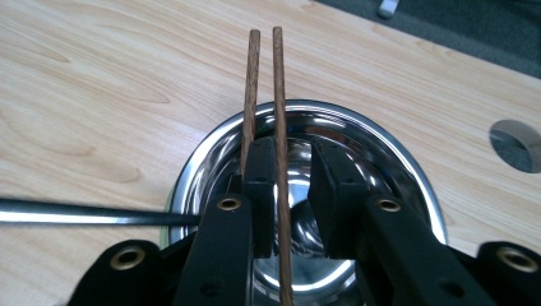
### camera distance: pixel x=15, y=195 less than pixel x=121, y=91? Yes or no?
yes

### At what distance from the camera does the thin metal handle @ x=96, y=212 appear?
11.2 cm

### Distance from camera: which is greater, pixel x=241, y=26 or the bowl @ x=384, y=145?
pixel x=241, y=26

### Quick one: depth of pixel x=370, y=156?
16.6 cm

